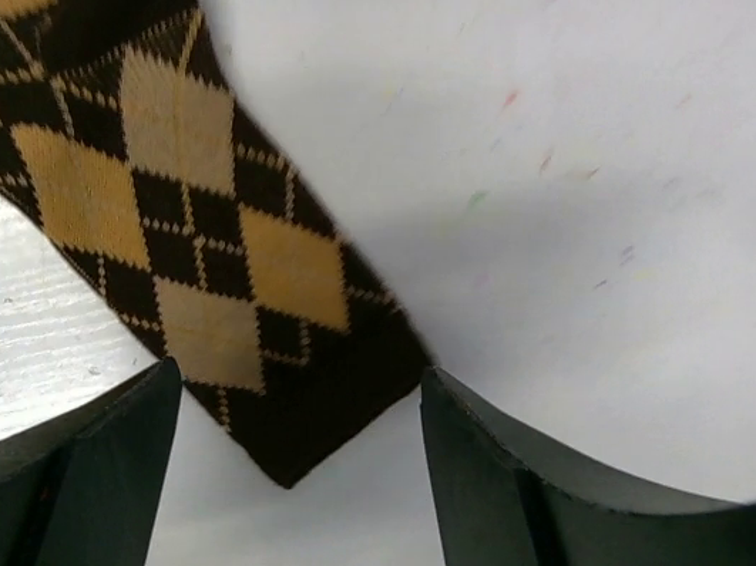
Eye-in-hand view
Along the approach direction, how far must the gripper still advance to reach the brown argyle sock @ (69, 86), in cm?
7.5 centimetres

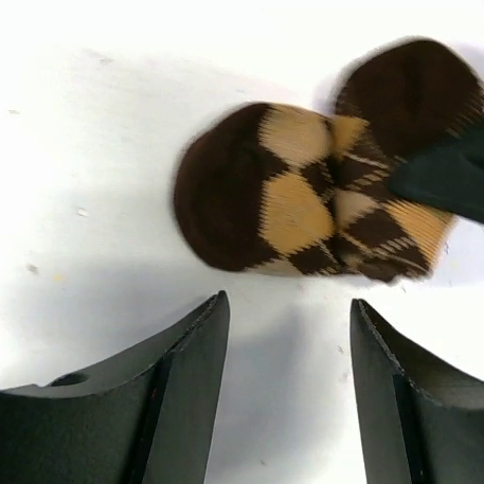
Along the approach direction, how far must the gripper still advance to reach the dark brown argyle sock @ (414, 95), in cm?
8.0 centimetres

